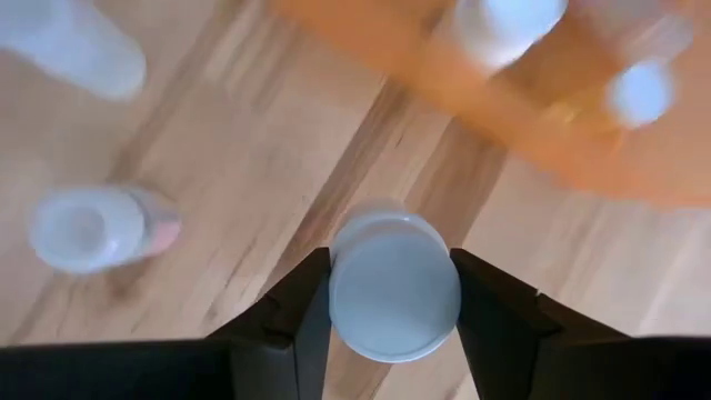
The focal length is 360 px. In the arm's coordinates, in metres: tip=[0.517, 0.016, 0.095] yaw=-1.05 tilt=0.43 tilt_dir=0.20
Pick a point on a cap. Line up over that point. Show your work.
Cap: pixel (393, 282)
Spot straight below the gripper: (395, 262)
Gap right in the image ≈ -0.005 m
Gap up in the image ≈ -0.003 m
Image right, in the arm's axes = (cos(yaw), sin(yaw)) = (cos(-1.05), sin(-1.05)) = (0.498, -0.867)
Image up, in the arm's axes = (-sin(yaw), cos(yaw)) = (0.867, 0.498)
Move = gap right · image right + gap up · image up = -0.005 · (0.498, -0.867) + (-0.003) · (0.867, 0.498) = (-0.005, 0.003) m
New position = tip + move = (0.517, 0.016) + (-0.005, 0.003) = (0.512, 0.019) m
Length of the move = √((-0.005)² + 0.003²) = 0.006 m
Lined up already (within 0.02 m)? 0.006 < 0.02, so yes
